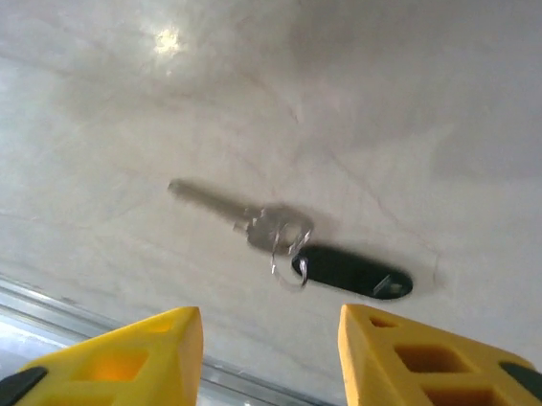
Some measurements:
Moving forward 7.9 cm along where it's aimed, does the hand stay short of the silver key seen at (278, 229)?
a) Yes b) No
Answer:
b
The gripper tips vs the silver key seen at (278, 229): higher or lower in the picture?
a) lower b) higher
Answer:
a
